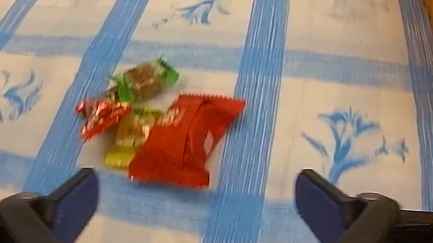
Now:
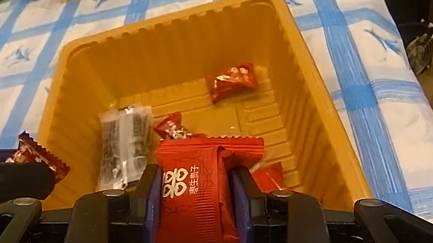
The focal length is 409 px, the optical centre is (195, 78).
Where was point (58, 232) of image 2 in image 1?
on the gripper
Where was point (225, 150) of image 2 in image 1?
moved
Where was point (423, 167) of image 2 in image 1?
out of view
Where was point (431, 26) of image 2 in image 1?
out of view
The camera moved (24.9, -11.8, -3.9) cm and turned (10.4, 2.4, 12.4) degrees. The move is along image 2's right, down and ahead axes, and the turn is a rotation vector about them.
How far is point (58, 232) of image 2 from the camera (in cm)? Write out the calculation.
In image 1: it moves with the camera, so can't triangulate
Estimated depth ≈ 8.7 cm
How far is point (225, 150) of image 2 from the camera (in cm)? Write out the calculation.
In image 1: it moved, so can't triangulate
Estimated depth ≈ 14.5 cm
